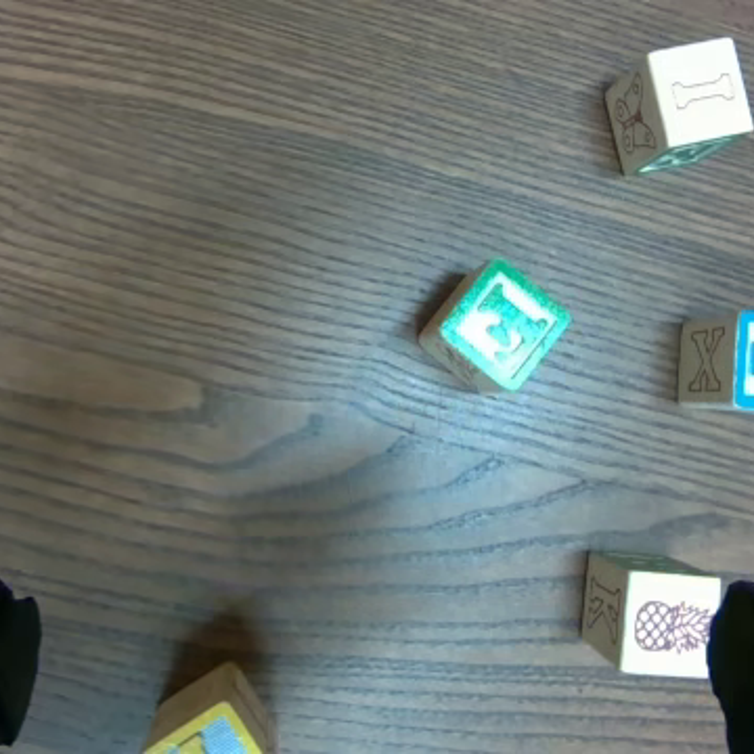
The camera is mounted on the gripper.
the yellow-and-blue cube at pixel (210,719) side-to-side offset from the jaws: Left: 4 cm
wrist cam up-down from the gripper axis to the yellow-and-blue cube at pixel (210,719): Down: 10 cm
